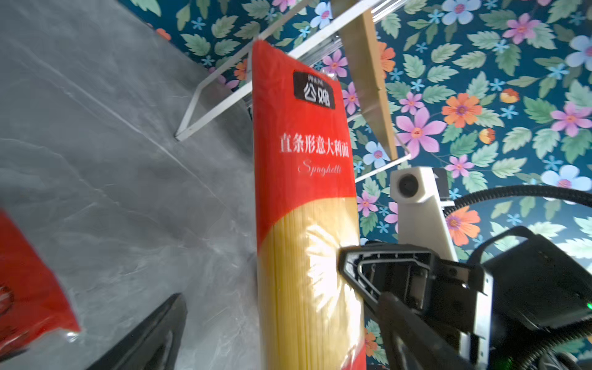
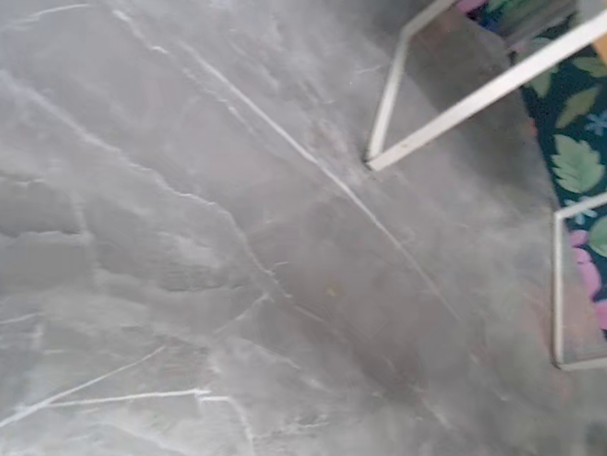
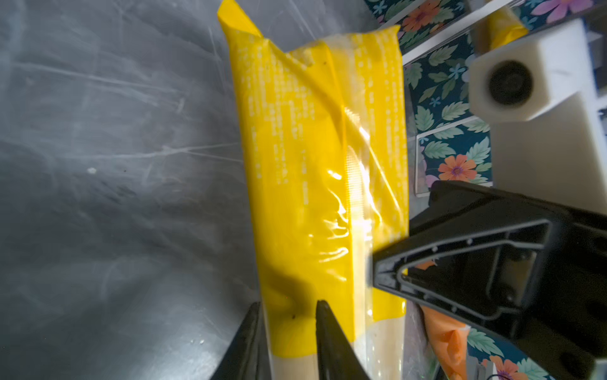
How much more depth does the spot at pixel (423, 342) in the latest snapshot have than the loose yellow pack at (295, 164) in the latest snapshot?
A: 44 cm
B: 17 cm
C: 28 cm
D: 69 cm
C
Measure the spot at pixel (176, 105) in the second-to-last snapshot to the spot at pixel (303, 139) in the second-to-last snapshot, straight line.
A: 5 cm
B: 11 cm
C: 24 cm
B
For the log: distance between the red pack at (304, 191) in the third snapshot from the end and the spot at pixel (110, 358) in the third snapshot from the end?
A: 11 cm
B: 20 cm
A
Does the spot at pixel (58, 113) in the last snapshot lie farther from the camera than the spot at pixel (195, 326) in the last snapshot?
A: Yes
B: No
B
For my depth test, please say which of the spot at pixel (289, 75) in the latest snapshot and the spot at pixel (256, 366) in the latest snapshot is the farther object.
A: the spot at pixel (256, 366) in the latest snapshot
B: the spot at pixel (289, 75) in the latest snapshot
B
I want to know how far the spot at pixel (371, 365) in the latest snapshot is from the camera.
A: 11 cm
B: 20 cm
A
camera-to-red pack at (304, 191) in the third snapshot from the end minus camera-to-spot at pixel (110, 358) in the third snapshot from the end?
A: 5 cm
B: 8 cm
B
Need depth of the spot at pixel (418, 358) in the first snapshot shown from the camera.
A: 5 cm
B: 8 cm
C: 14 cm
B
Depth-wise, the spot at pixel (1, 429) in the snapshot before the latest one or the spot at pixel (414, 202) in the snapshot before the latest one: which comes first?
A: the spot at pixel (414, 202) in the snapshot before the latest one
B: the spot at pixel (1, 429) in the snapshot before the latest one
B
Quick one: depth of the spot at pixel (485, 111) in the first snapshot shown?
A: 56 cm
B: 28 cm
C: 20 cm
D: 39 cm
A
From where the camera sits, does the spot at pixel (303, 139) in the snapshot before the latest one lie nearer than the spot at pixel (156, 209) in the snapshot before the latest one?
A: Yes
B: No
B
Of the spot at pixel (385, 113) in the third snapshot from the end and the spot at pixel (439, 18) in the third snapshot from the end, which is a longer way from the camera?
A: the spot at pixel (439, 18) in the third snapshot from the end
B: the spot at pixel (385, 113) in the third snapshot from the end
A
